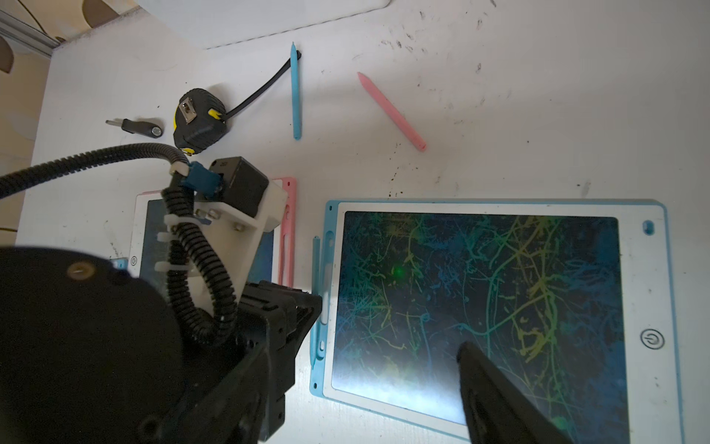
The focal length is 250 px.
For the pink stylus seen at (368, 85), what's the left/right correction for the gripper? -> Right: 9 millimetres.
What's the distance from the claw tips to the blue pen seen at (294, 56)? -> 334 millimetres.
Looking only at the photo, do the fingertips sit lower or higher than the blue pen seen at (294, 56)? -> Lower.
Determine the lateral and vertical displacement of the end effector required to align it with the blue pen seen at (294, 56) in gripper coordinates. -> Left: 84 millimetres, up: 119 millimetres.
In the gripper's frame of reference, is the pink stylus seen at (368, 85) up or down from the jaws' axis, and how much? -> Up: 88 millimetres.
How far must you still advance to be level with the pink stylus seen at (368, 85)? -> 251 millimetres.
